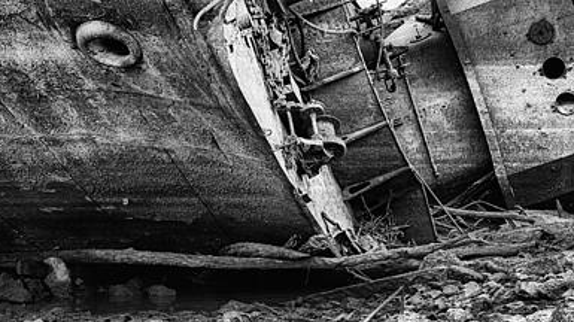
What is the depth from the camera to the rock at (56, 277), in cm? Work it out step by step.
Edges: (57, 256), (59, 298)
Physical size parallel to the image plane ≈ 35.5 cm
Size in the image = sqrt((59 - 57)^2 + (298 - 256)^2) = 42 px
Focal length ≈ 850 px
Depth = focal length * physical size / size in the image = 850 * 35.5 / 42 = 718.5 cm
